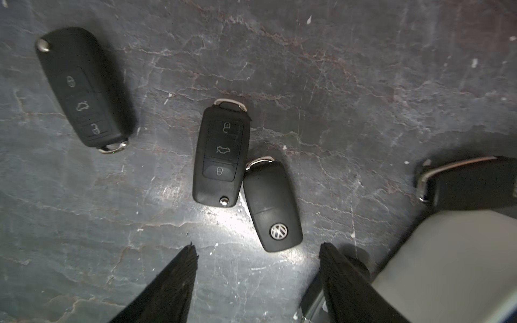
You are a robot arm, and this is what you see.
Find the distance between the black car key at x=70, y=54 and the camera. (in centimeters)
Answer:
10.3
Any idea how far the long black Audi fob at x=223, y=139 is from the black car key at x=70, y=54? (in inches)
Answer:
3.8
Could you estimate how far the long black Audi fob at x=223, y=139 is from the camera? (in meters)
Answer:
0.115
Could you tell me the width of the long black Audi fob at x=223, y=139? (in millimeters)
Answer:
33
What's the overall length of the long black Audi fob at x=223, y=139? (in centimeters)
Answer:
6.9
